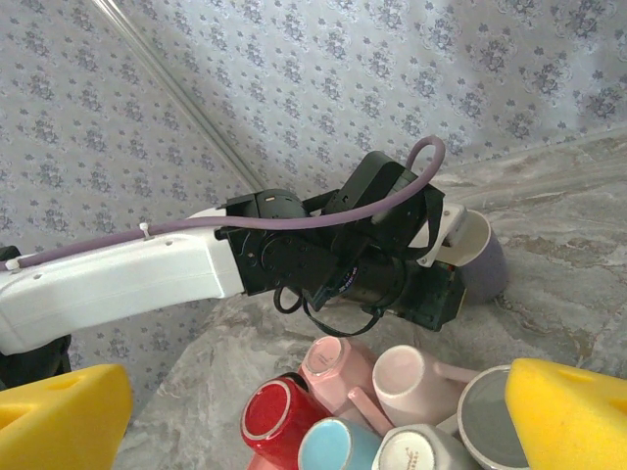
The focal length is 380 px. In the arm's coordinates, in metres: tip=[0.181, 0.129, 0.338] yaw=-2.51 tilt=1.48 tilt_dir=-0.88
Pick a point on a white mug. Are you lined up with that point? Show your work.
White mug: at (418, 389)
Going straight down, the gripper lands: below the picture
Error right in the picture ≈ -0.042 m
Error up in the picture ≈ 0.149 m
Picture right, in the arm's axes = (cos(yaw), sin(yaw)) = (cos(-2.51), sin(-2.51)) = (-0.807, -0.590)
Picture up, in the arm's axes = (-sin(yaw), cos(yaw)) = (0.590, -0.807)
Move = error right · picture right + error up · picture up = -0.042 · (-0.807, -0.590) + 0.149 · (0.590, -0.807) = (0.122, -0.095) m
Goal = tip + move = (0.181, 0.129) + (0.122, -0.095) = (0.303, 0.034) m
Distance to move = √(0.122² + (-0.095)²) = 0.155 m
Lined up (within 0.02 m)? 0.155 ≥ 0.02, so no
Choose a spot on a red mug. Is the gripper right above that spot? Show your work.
Red mug: at (279, 413)
Going straight down, the gripper lands: below the picture
Error right in the picture ≈ -0.206 m
Error up in the picture ≈ 0.194 m
Picture right, in the arm's axes = (cos(yaw), sin(yaw)) = (cos(-2.51), sin(-2.51)) = (-0.807, -0.590)
Picture up, in the arm's axes = (-sin(yaw), cos(yaw)) = (0.590, -0.807)
Move = error right · picture right + error up · picture up = -0.206 · (-0.807, -0.590) + 0.194 · (0.590, -0.807) = (0.281, -0.035) m
Goal = tip + move = (0.181, 0.129) + (0.281, -0.035) = (0.462, 0.094) m
Distance to move = √(0.281² + (-0.035)²) = 0.283 m
Lined up (within 0.02 m)? 0.283 ≥ 0.02, so no
